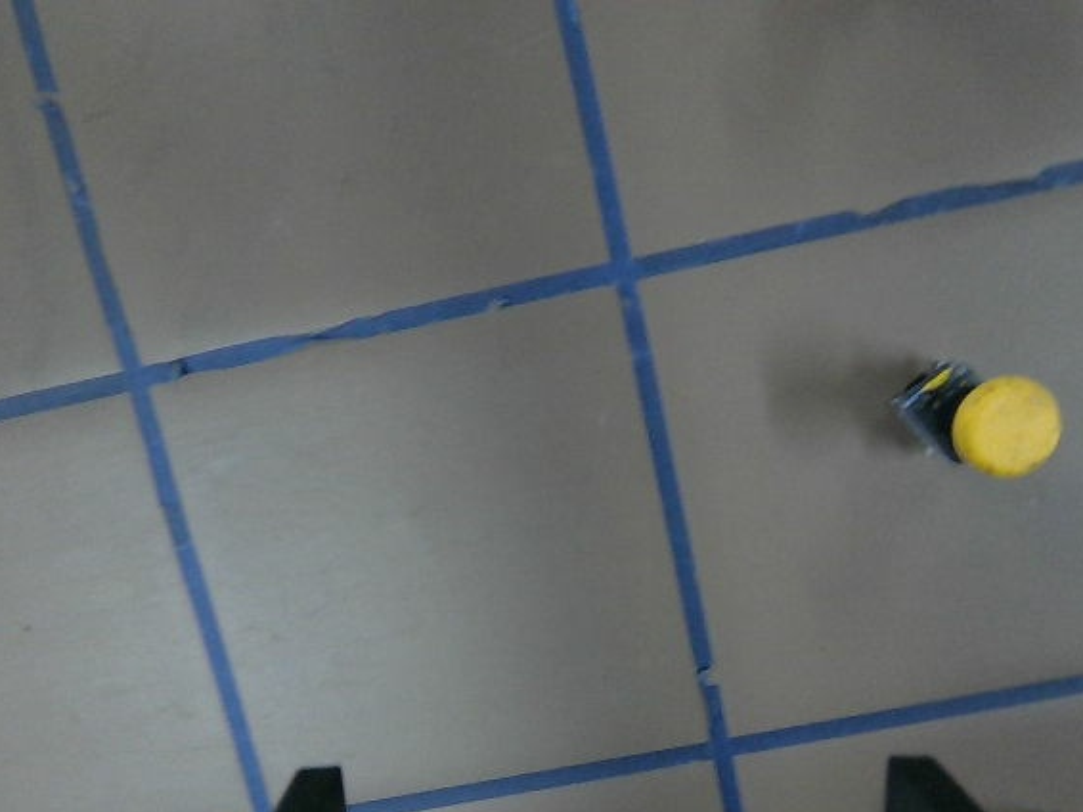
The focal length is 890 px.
(1) To pick up the yellow button, how wide is it across? Use a full sentence.
Solution: Measured across, the yellow button comes to 3.9 centimetres.
